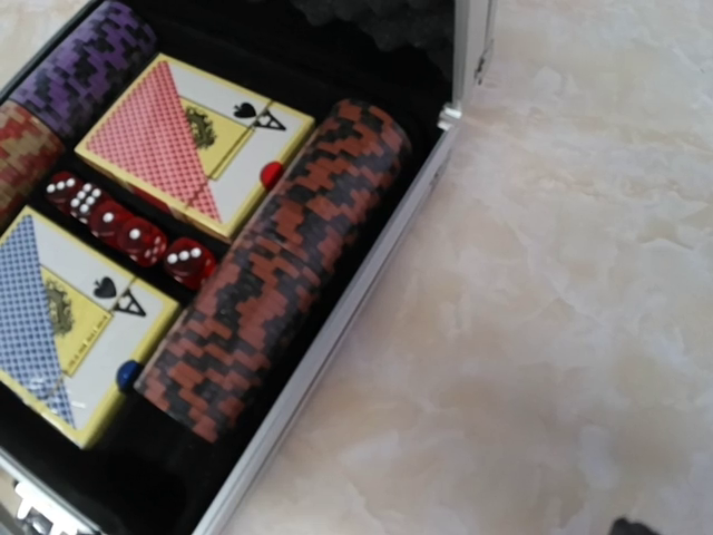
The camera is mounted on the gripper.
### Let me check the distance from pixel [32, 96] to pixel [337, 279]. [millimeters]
161 mm

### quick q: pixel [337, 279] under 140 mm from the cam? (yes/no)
no

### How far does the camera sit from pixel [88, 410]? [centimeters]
19.3 cm

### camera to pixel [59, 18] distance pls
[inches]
12.2 in

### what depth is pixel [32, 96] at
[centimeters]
22.9 cm

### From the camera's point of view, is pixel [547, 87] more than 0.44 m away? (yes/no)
no

